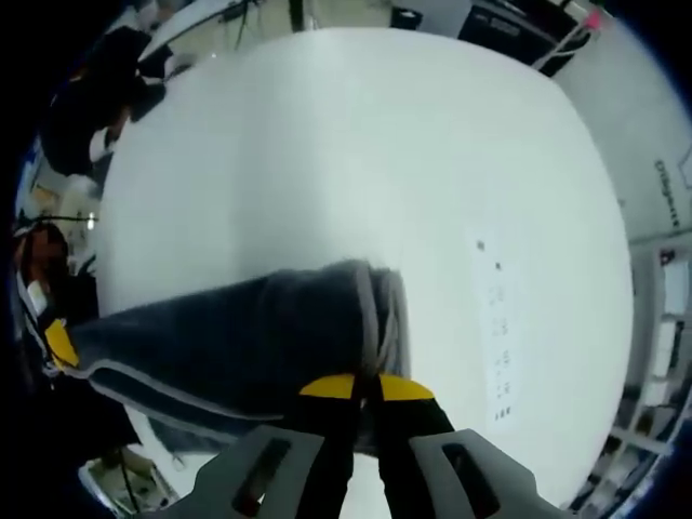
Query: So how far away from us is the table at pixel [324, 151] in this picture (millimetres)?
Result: 226
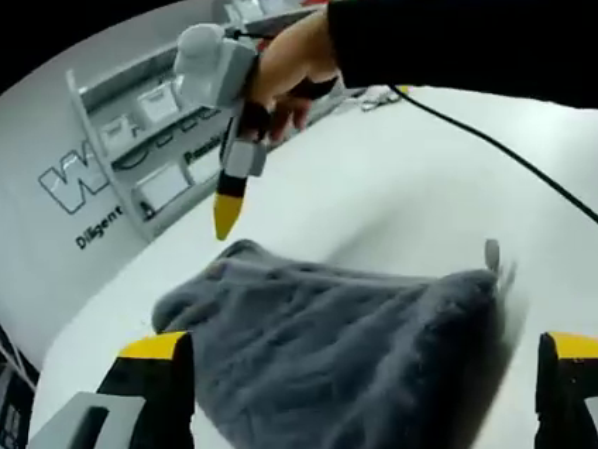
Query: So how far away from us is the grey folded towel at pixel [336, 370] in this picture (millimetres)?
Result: 160
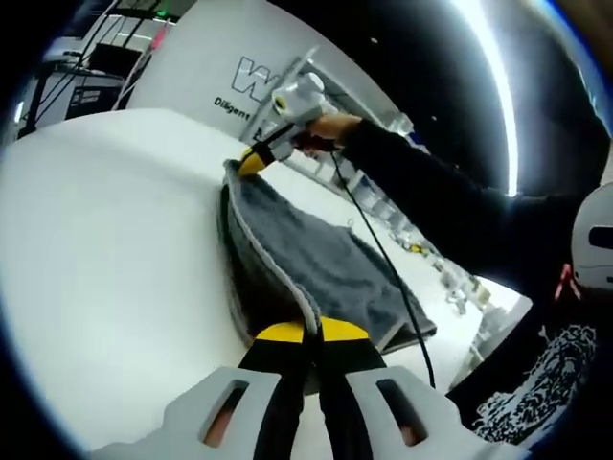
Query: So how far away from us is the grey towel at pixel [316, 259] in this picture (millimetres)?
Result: 276
